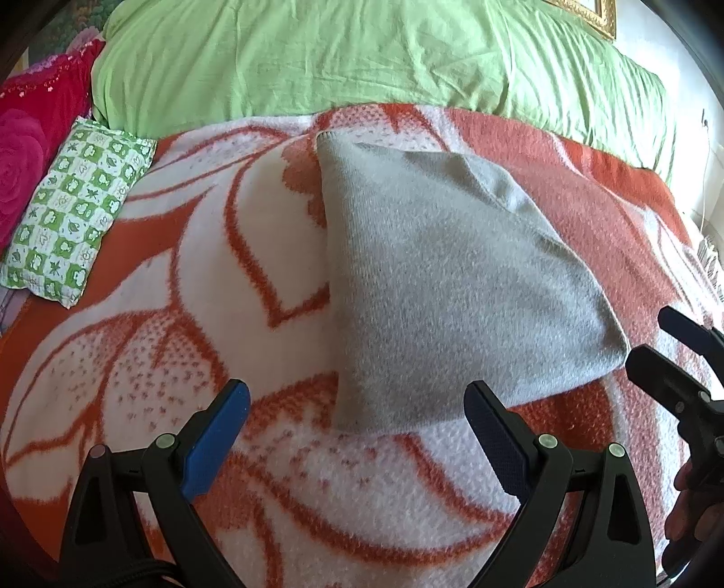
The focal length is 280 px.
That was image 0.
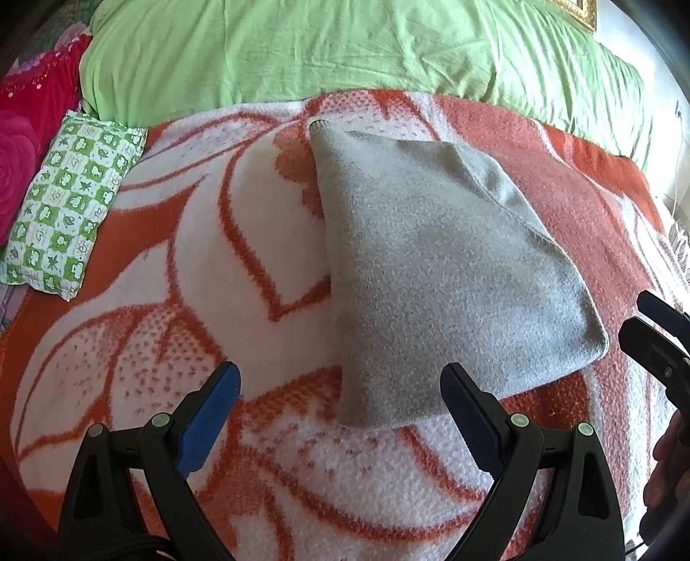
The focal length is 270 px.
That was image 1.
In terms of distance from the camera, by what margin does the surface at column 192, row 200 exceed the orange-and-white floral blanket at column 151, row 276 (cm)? Approximately 4.7 cm.
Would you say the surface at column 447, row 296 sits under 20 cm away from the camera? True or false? True.
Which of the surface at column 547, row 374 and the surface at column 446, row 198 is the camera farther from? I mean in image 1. The surface at column 446, row 198.
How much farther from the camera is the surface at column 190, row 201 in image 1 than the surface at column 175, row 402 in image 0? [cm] 11.8 cm.
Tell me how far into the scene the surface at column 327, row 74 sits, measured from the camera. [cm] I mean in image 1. Approximately 32.6 cm.
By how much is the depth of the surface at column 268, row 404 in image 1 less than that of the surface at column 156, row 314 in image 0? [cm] 5.2 cm.
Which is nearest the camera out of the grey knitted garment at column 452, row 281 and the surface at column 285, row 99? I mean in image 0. The grey knitted garment at column 452, row 281.
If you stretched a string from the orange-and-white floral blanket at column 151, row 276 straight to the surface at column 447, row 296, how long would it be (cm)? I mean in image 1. Approximately 30.7 cm.
